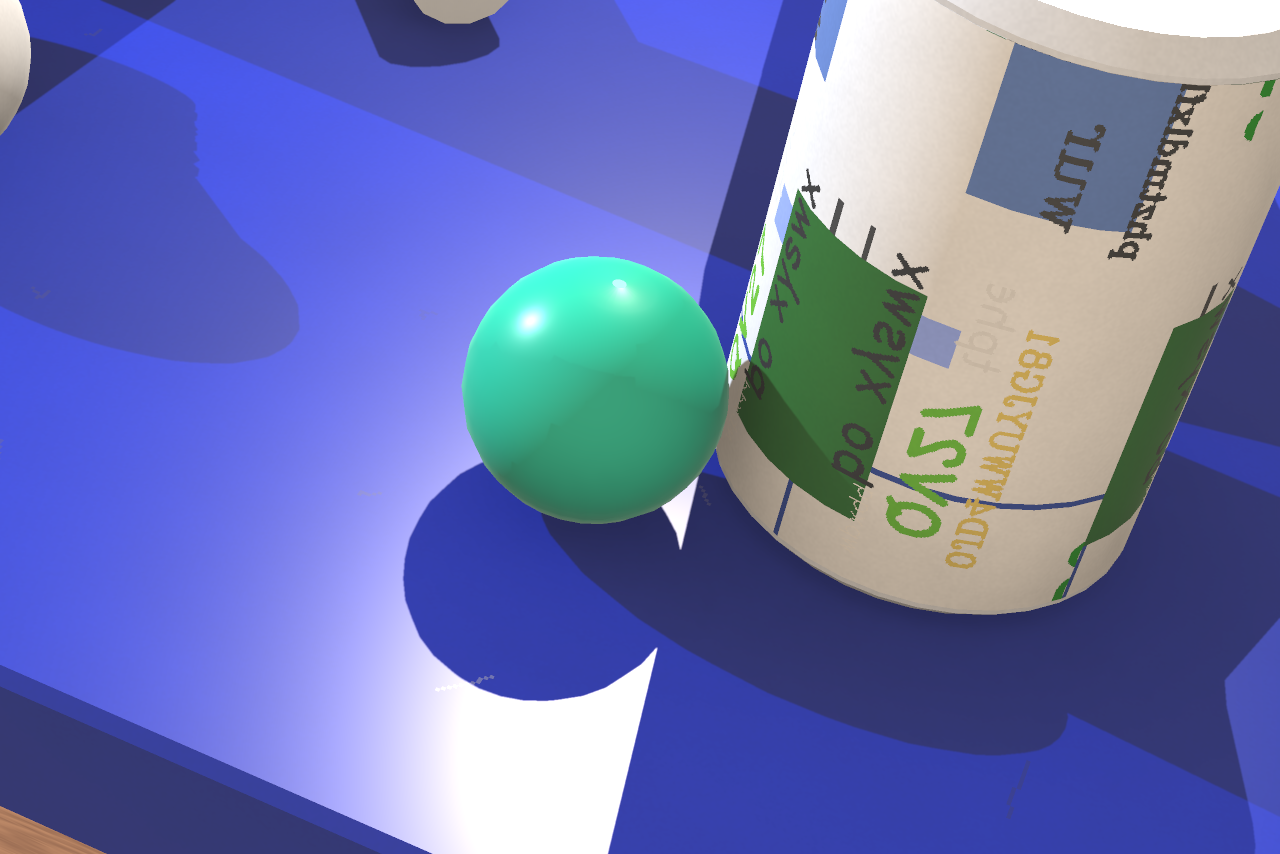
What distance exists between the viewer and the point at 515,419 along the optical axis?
362mm

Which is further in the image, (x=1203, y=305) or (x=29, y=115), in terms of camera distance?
(x=29, y=115)

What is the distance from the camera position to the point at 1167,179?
1.077 feet

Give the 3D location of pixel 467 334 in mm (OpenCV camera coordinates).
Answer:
(-31, -16, 419)

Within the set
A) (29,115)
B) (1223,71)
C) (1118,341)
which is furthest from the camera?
(29,115)

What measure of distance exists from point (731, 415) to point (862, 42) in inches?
3.05

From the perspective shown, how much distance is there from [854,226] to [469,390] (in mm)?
67

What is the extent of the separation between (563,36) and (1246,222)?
19.7cm

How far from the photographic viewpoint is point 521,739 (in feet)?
1.141

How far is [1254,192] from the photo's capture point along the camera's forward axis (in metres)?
0.340

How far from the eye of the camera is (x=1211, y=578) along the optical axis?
40.5cm

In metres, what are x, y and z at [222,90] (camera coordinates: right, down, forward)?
(-0.082, -0.066, 0.464)

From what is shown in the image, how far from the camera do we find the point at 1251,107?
0.325 m

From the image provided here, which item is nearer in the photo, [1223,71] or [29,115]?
[1223,71]

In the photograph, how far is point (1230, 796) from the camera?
1.200 feet

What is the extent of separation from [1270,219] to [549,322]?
204mm

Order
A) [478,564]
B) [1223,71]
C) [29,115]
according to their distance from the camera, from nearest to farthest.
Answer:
[1223,71], [478,564], [29,115]

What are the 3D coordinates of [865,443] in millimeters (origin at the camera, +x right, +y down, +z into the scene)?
(35, 3, 365)

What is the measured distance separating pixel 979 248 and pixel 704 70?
0.177m

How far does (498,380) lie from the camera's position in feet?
1.193

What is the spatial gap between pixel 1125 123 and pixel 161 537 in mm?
158

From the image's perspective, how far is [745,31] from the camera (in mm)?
520

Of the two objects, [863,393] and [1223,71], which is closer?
[1223,71]
